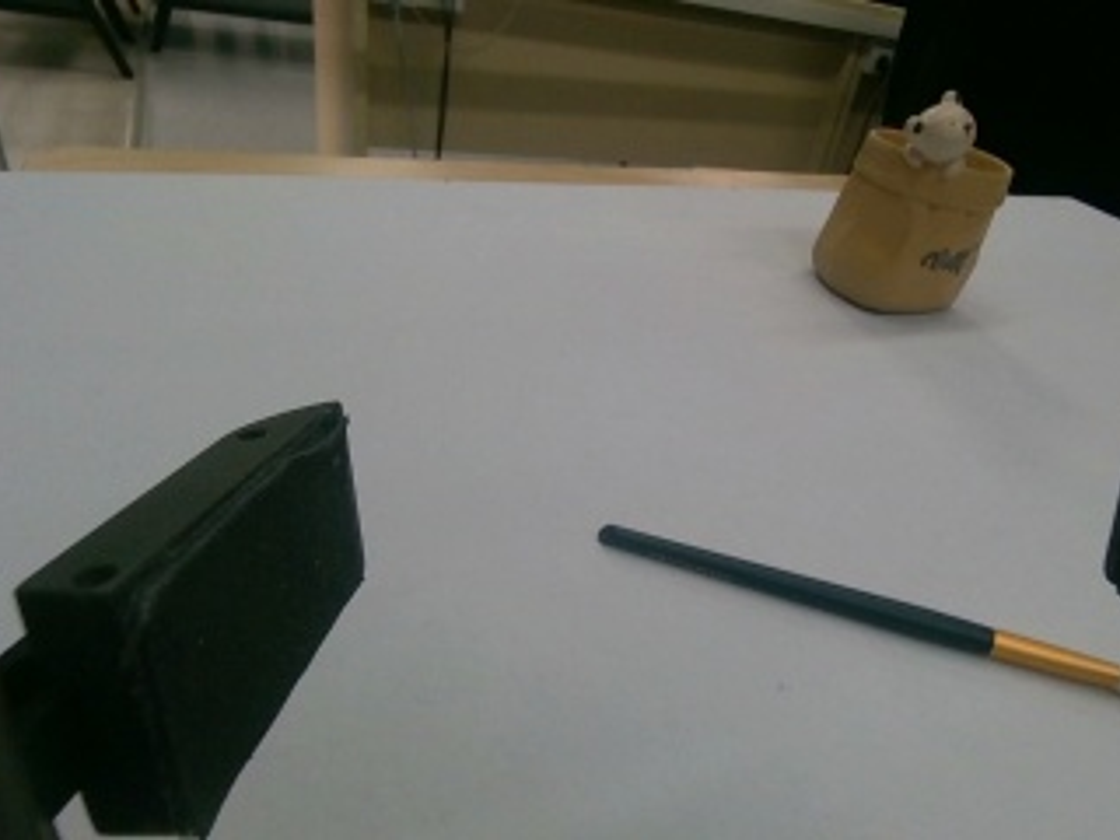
> What's the camera depth reading for the tan cup seen at (897, 239)?
a) 64.2 cm b) 37.1 cm c) 111.3 cm
b
> Would you mind estimating how wide the tan cup seen at (897, 239) is?
a) 7.7 cm b) 3.6 cm
a
